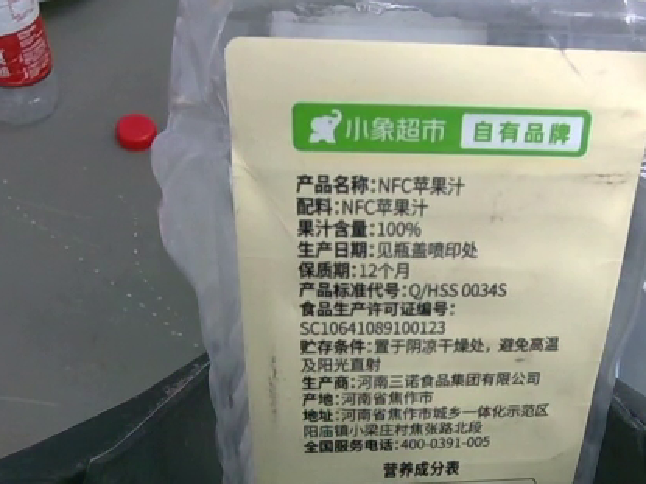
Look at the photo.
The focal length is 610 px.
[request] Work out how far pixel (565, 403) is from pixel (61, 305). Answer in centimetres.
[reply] about 41.9 cm
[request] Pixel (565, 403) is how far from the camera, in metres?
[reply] about 0.085 m
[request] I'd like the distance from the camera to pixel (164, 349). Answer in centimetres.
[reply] about 43.6 cm
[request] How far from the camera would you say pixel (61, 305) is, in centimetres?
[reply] about 44.3 cm
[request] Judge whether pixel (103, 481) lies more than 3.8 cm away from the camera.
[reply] yes
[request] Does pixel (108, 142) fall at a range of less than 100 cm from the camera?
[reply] yes
